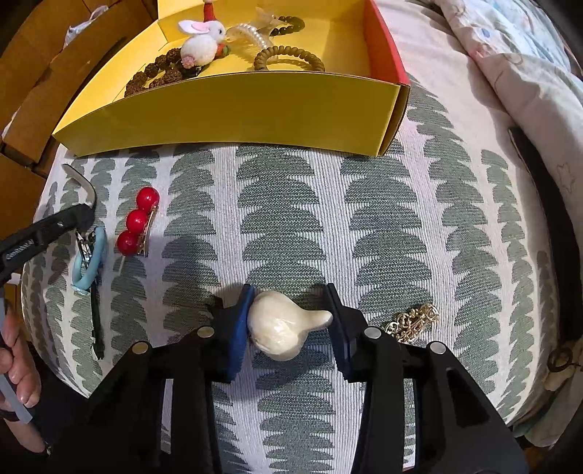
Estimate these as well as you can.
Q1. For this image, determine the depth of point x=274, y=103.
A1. Roughly 9.9 cm.

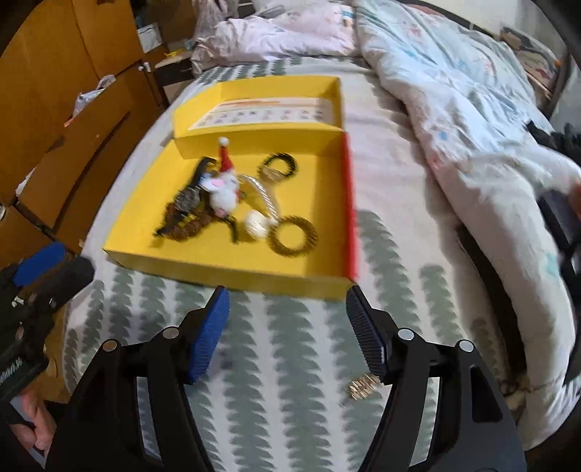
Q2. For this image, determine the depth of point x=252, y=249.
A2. Roughly 27.3 cm.

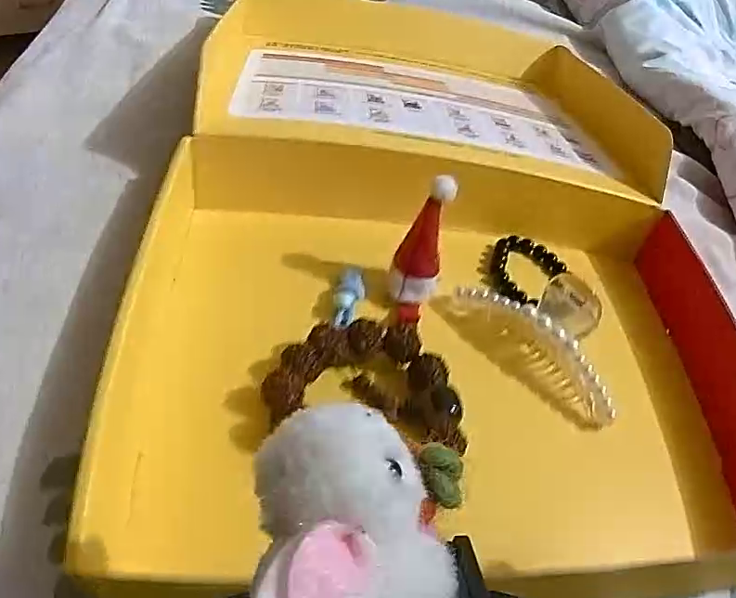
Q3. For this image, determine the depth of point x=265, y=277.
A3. Roughly 31.9 cm.

